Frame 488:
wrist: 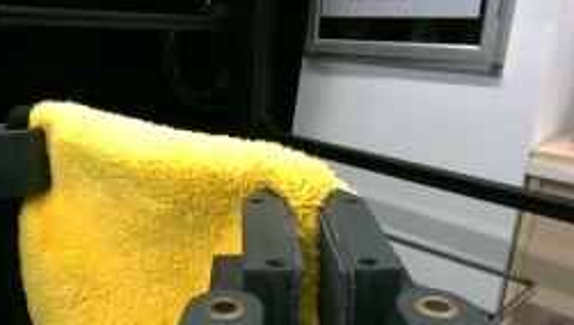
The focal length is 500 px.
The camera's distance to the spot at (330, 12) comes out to 155.0 cm.
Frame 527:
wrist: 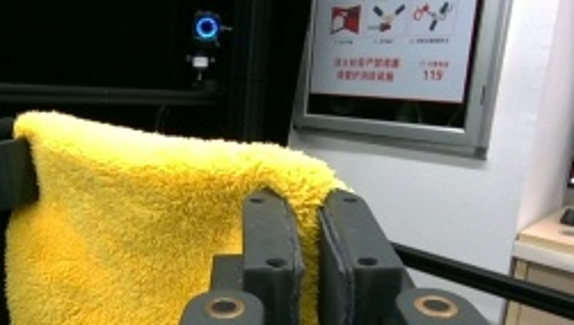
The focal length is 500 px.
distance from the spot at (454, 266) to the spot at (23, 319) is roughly 98.5 cm
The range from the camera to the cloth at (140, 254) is 15.5 cm.
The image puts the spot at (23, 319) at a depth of 17.4 cm.
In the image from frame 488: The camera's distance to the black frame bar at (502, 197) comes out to 101.8 cm.
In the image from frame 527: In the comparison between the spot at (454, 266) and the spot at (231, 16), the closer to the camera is the spot at (454, 266).
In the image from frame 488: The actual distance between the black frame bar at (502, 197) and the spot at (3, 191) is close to 100.1 cm.
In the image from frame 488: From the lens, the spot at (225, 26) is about 141.4 cm away.
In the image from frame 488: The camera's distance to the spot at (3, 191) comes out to 17.0 cm.
